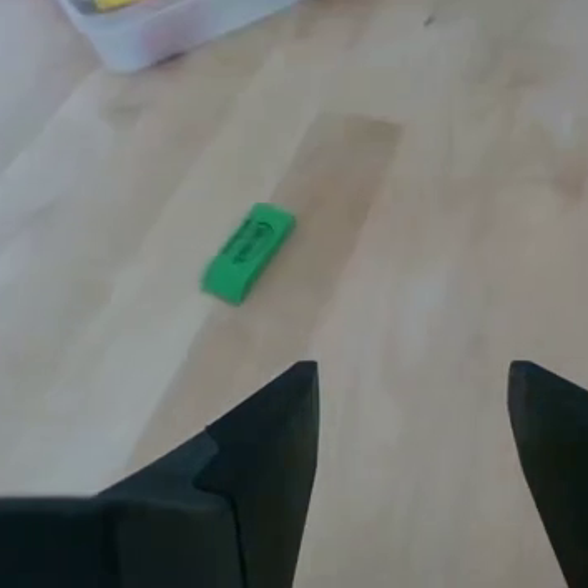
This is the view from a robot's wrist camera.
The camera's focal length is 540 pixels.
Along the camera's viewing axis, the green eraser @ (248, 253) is 9 inches out.
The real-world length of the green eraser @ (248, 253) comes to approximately 2 inches.
